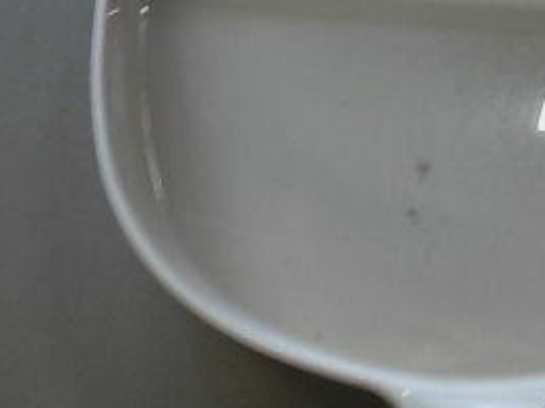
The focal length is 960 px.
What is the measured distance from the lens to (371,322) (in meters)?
0.31

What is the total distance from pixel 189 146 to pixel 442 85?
0.09 m

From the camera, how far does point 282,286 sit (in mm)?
317

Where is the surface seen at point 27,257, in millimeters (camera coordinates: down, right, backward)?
(18, -83, -320)

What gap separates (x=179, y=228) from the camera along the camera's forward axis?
322 millimetres

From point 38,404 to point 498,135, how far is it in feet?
0.58

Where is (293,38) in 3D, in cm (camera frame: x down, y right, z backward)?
(-5.8, 0.7, -34.7)

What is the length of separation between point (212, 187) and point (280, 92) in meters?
0.04

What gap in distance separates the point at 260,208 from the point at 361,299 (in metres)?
0.04

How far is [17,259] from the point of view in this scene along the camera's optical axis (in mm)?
320

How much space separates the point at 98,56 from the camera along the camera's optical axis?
34.0 centimetres

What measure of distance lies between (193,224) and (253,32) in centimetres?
7.5

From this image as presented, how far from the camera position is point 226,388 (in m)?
0.31

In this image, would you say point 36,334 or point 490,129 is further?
point 490,129

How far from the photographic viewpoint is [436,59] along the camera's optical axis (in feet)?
1.13

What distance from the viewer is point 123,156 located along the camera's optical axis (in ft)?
1.07

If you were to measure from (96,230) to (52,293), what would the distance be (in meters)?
0.03

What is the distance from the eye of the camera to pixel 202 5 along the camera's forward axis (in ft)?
1.15

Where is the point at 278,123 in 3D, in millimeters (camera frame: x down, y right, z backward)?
(-28, 2, -335)
